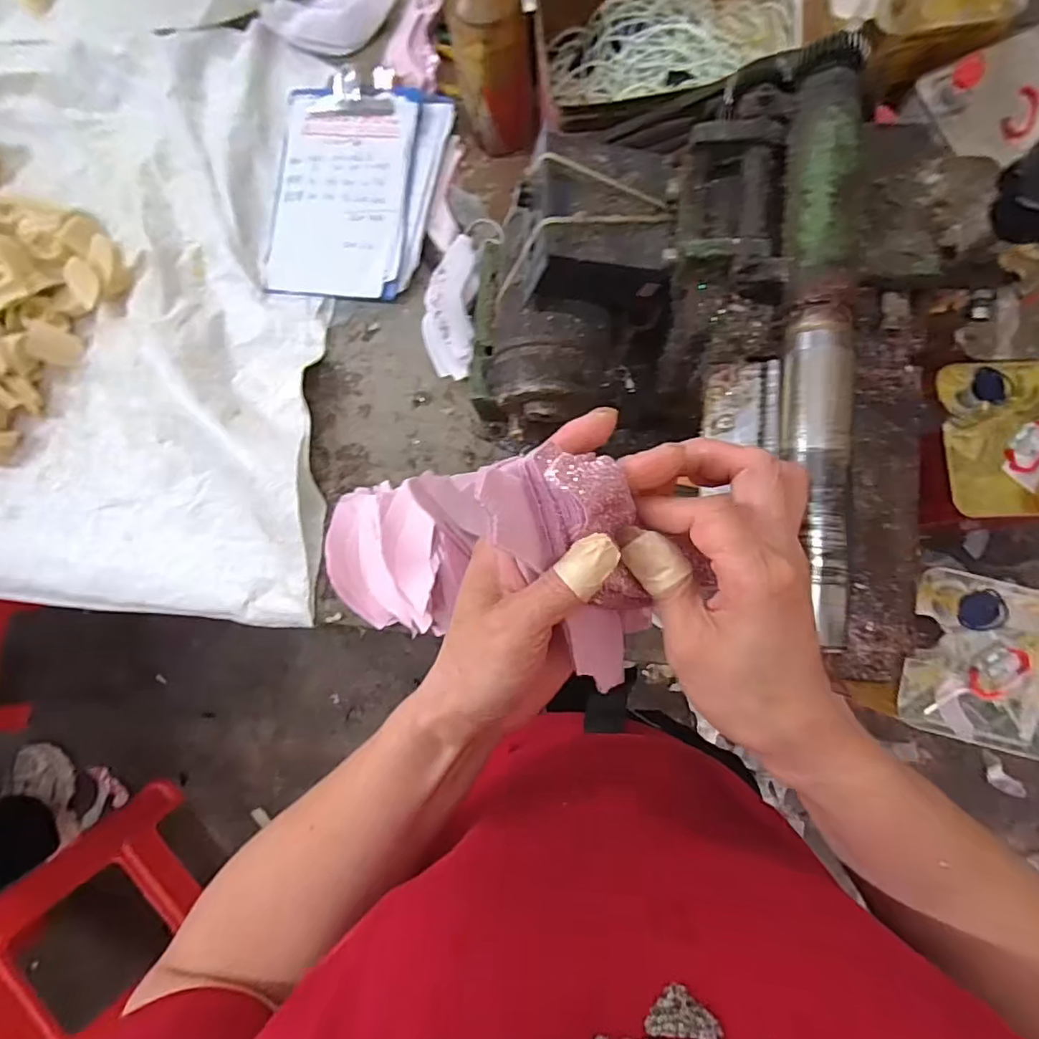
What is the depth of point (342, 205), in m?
0.578
